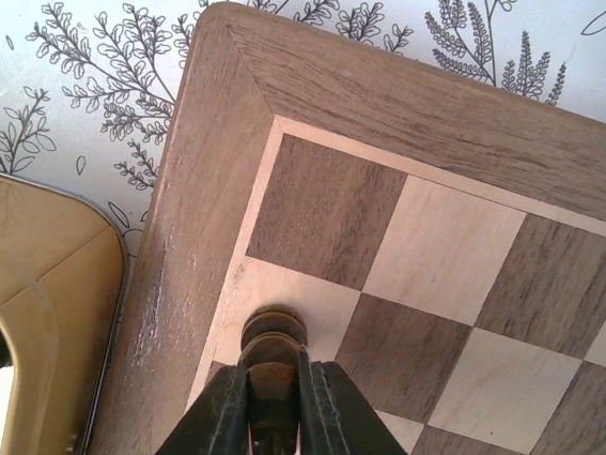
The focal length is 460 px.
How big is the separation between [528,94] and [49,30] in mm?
131

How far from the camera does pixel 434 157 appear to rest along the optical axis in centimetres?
10.6

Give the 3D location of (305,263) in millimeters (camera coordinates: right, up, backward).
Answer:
(0, -9, -112)

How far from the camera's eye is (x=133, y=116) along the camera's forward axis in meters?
0.13

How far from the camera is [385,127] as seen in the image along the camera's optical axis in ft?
0.34

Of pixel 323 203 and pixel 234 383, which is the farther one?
pixel 323 203

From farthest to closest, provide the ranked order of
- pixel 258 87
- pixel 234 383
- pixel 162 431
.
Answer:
pixel 162 431 → pixel 258 87 → pixel 234 383

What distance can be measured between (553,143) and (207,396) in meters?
0.09

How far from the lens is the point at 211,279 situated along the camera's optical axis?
113 mm

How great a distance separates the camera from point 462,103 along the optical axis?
10.3 centimetres

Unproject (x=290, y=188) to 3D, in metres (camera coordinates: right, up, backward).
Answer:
(-0.003, 0.009, -0.107)

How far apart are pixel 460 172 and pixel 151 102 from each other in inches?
3.28

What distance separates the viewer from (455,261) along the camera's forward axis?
0.11m

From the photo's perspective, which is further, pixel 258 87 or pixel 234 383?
pixel 258 87

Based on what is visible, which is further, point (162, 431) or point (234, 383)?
point (162, 431)

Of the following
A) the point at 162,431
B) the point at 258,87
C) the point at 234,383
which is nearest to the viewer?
the point at 234,383

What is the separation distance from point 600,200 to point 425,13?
2.46 inches

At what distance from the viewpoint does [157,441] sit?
0.13 m

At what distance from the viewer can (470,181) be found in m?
0.11

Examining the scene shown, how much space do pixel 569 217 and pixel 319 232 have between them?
0.191ft

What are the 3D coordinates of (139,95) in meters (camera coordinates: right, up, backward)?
(-0.046, 0.037, -0.125)

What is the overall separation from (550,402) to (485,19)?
0.10 meters

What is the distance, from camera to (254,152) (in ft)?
0.34
